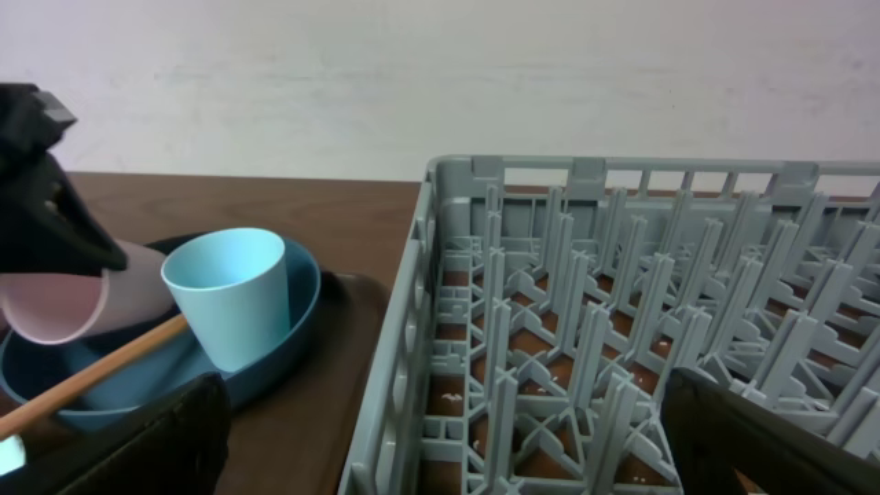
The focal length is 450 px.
If the pink cup located at 62,308 slid a bit leftward in the camera's view, would the room between it and the gripper become smaller or larger?
Answer: larger
To give the light blue cup located at 224,272 more sideways clearance from the pink cup located at 62,308, which way should the light blue cup located at 224,272 be slid in the image, right or left?
Answer: right
On which side of the light blue cup located at 224,272, right or left as the camera sees it, should a brace go so it doesn't tip when the gripper pulls it sideways?
Answer: right
